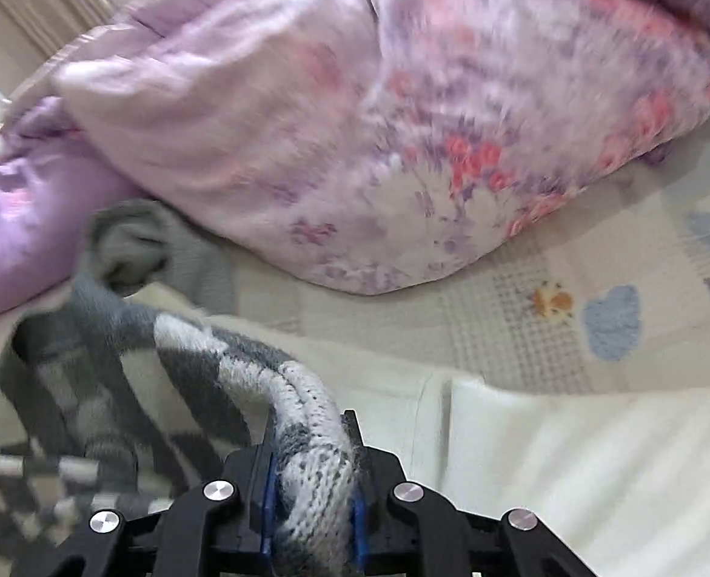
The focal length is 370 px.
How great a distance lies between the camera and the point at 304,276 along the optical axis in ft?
1.051

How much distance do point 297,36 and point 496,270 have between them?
0.935ft

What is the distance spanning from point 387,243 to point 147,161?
0.279m

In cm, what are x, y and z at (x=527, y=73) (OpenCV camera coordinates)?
(14.6, -17.9, 24.9)

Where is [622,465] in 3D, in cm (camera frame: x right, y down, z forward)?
(18.2, 10.9, 18.0)

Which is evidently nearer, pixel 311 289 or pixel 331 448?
pixel 331 448

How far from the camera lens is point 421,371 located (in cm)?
25.1

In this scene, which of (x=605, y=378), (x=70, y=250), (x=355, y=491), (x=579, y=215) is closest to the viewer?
(x=355, y=491)

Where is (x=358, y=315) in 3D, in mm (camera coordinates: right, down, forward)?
(2, 21, 296)

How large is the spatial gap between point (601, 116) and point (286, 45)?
295 mm

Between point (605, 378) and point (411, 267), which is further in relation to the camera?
point (411, 267)

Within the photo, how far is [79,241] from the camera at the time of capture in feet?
1.353

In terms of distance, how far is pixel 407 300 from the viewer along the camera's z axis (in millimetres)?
294

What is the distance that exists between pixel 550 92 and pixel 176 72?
0.375m

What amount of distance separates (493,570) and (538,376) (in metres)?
0.206

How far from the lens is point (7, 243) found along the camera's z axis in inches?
17.32

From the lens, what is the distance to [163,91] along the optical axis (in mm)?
327

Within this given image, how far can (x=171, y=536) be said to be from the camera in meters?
0.053

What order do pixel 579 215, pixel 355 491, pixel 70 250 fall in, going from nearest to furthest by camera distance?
pixel 355 491, pixel 579 215, pixel 70 250

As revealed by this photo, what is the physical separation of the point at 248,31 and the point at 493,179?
0.967 feet

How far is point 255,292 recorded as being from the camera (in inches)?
12.88

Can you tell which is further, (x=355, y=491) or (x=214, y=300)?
(x=214, y=300)

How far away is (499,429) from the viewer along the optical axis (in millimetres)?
216
